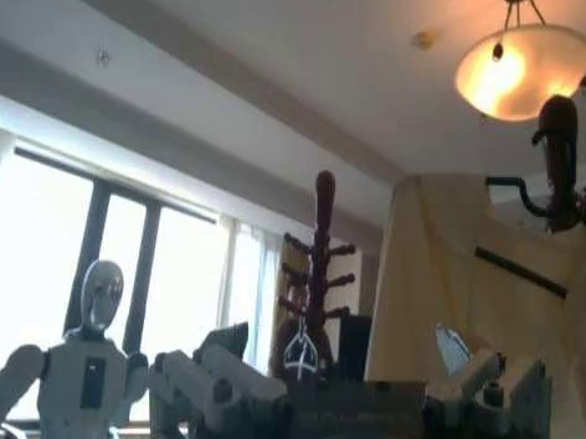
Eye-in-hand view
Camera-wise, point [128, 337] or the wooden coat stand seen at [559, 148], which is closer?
the wooden coat stand seen at [559, 148]
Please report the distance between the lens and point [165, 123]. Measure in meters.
3.51 m
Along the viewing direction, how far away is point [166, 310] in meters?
4.81 m
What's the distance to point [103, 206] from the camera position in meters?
4.48 m
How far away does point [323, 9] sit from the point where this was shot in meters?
2.27 m
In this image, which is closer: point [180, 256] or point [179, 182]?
point [179, 182]
